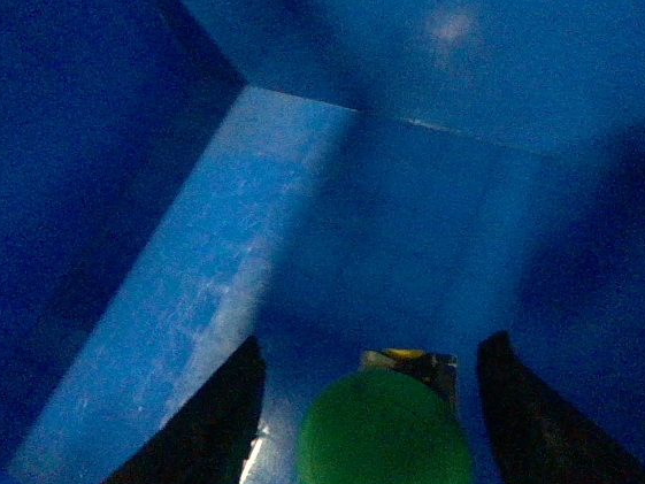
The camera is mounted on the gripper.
Given 20 cm, is point column 473, row 259 nearer the camera than that? Return a boolean.
False
Report the depth value at point column 499, row 456. Report lengths in cm. A rough figure will do. Tell me briefly.
9 cm.
Compared with point column 634, row 219, is point column 108, row 335 closer to the camera? Return a boolean.
False
If I'm looking through this camera, how far away is point column 611, row 307 in cm? A rough figure will do. Answer in a sentence.
Point column 611, row 307 sits about 23 cm away.
what is distance of point column 519, row 185 to the camera
Report lengths in cm. A rough figure will do. Answer in a sentence.
Point column 519, row 185 sits about 27 cm away.
